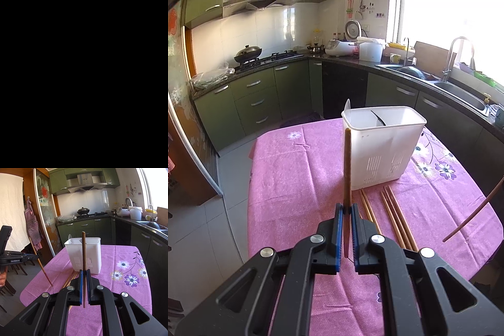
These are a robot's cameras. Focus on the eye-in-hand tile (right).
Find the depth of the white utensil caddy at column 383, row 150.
Around 25.8 cm.
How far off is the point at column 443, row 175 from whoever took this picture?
Around 35.8 cm.
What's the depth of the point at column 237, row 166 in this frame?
Around 137.9 cm.
